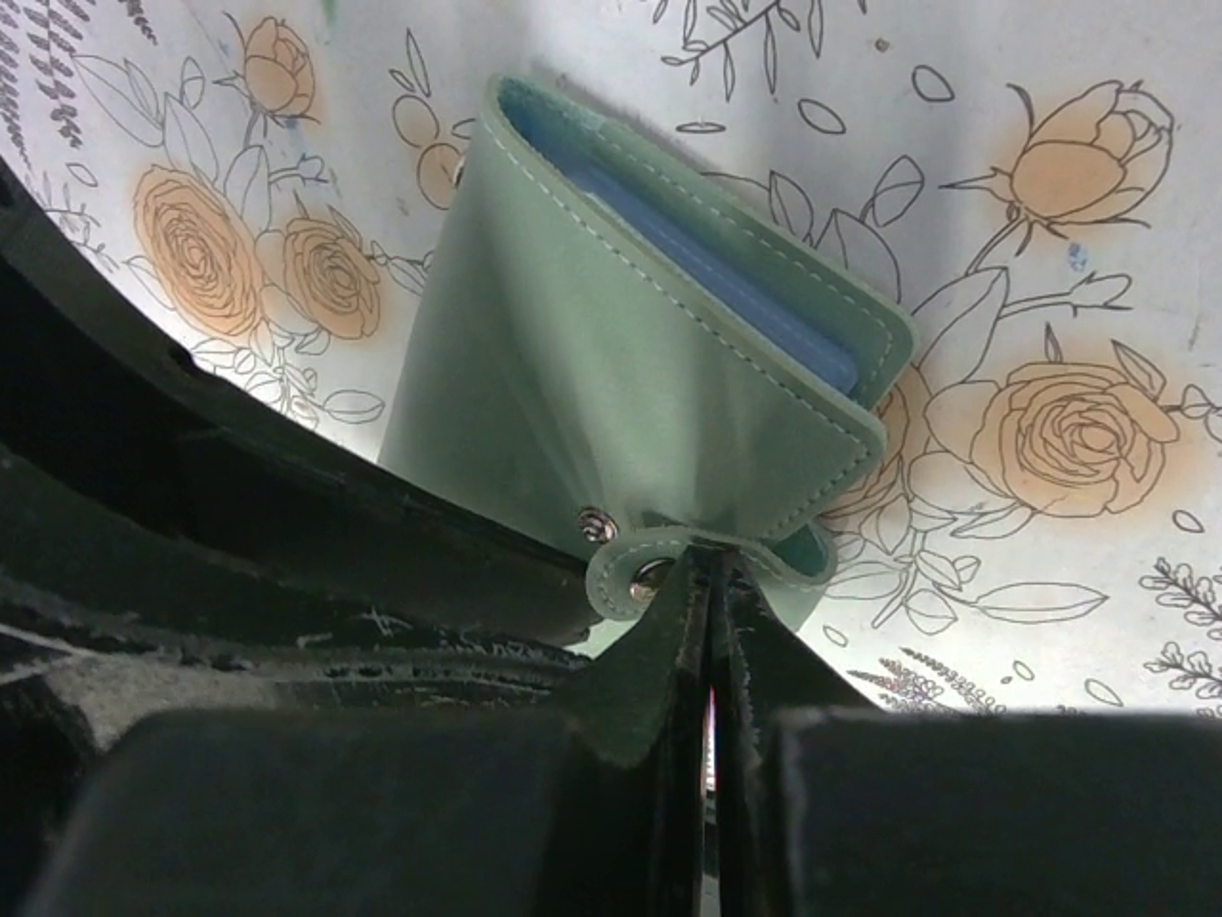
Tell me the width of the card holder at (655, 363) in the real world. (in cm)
7.9 centimeters.
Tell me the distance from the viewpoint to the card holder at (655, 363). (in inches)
5.0 inches.
